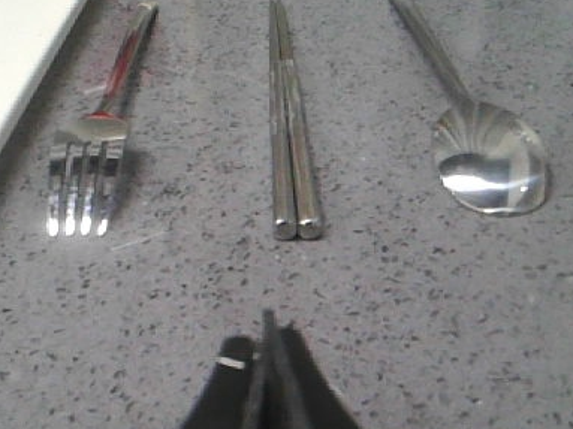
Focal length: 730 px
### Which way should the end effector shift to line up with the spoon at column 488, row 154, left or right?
Should be right.

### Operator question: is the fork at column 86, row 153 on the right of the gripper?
no

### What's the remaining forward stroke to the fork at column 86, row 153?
Roughly 131 mm ahead of the tips.

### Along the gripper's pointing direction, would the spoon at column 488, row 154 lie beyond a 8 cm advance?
yes

